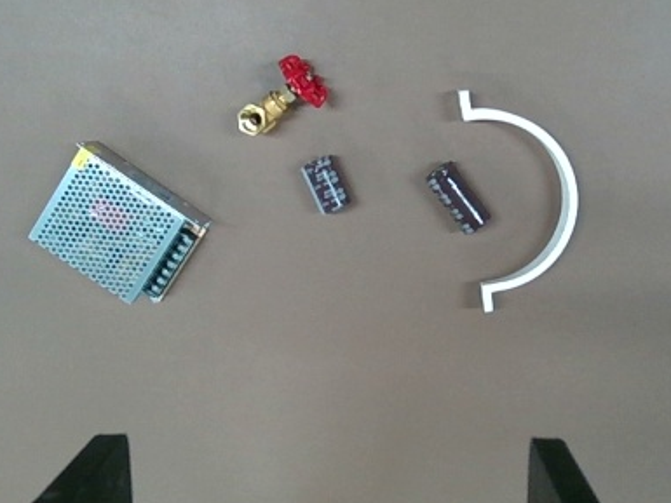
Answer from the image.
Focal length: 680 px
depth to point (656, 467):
25.6 inches
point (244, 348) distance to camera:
26.0 inches
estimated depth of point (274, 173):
24.3 inches
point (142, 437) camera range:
27.2 inches
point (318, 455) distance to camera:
26.7 inches
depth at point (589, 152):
23.1 inches
